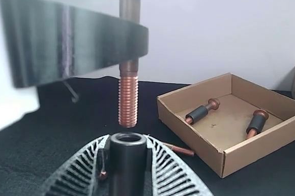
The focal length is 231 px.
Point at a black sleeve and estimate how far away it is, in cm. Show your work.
Pixel: (127, 171)
Endpoints: (109, 170), (144, 172)
Span in the image = sqrt((144 - 109)^2 + (172 - 170)^2) = 35 px
True span: about 1.9 cm
Distance = focal length * true span / span in the image = 231 * 1.9 / 35 = 12.5 cm
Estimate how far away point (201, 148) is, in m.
0.284
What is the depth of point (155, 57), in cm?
47.8
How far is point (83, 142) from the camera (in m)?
0.355
